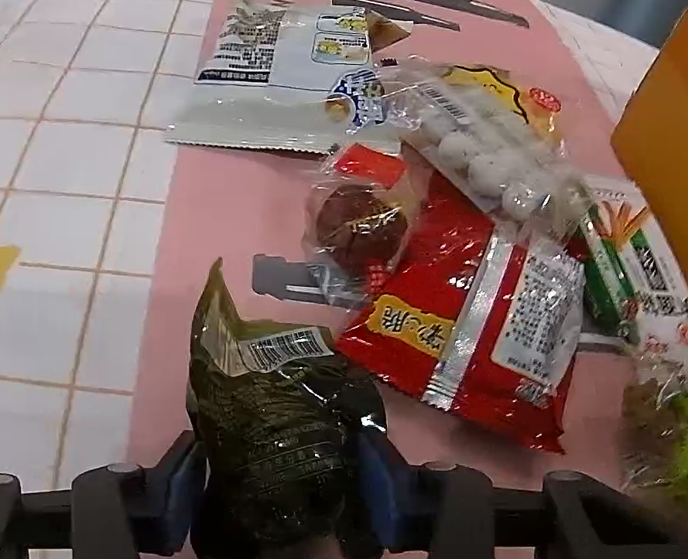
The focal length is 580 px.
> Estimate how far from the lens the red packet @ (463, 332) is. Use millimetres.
195 millimetres
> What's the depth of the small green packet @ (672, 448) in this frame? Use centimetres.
16.6 centimetres
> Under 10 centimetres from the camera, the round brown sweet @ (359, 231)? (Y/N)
N
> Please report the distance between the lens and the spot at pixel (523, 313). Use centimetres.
19.9 centimetres
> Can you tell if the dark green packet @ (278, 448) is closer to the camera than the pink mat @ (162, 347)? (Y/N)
Y
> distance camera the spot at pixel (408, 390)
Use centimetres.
18.8 centimetres
